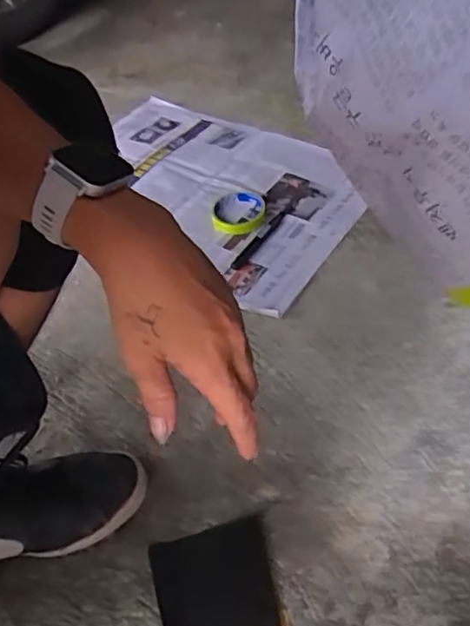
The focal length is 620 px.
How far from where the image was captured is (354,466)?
0.690m

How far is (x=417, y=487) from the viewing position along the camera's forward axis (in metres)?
0.665

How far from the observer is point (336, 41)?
0.759 feet

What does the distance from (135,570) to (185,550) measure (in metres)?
0.054

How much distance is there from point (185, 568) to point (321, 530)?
141 millimetres

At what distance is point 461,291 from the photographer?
0.272 meters

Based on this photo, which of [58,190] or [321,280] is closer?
[58,190]

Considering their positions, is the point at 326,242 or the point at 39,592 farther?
the point at 326,242

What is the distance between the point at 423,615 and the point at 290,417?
24.4 centimetres

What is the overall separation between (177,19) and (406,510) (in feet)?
4.056

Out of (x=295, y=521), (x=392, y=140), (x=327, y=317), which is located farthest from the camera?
(x=327, y=317)

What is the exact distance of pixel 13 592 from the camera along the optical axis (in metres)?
0.637

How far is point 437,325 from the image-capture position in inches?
31.66

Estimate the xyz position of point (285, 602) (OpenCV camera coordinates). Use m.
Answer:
(0.048, 0.274, 0.604)

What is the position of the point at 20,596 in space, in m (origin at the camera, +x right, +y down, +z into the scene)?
(-0.211, 0.279, 0.633)

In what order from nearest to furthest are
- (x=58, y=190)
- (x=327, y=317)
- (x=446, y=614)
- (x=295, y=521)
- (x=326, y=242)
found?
(x=58, y=190) → (x=446, y=614) → (x=295, y=521) → (x=327, y=317) → (x=326, y=242)

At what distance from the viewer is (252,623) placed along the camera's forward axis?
1.878 feet

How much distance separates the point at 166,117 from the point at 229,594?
33.93 inches

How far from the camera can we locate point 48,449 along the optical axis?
0.733m

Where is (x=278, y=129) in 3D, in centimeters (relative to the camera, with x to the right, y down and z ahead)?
(8.0, -33.6, 111.6)

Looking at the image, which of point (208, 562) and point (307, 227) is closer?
point (208, 562)

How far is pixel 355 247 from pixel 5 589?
1.995ft

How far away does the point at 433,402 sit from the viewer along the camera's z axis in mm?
731
